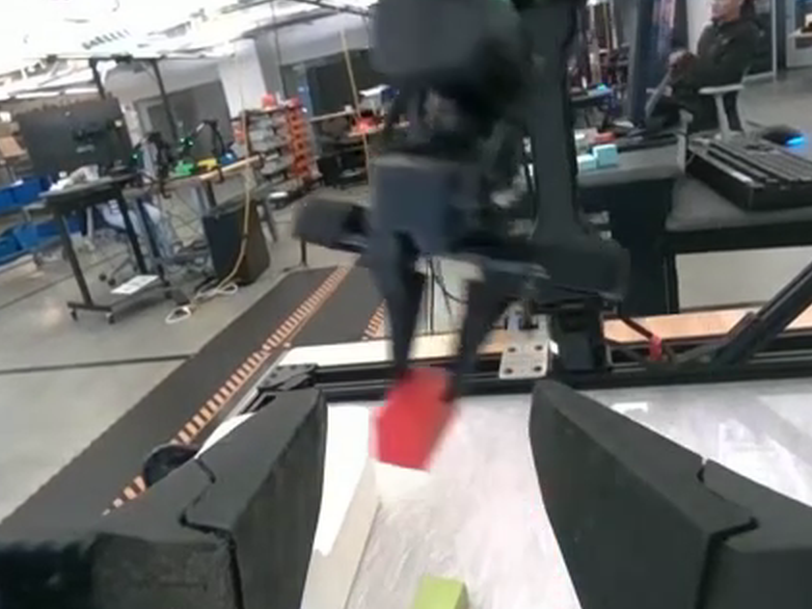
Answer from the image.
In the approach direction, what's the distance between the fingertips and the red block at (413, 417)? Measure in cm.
19.8

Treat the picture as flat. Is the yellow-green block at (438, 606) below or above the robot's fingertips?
below

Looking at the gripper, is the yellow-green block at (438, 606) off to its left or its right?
right

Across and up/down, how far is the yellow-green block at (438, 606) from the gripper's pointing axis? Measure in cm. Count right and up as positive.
3.1, -27.3

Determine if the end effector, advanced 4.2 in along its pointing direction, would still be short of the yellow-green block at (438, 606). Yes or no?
yes

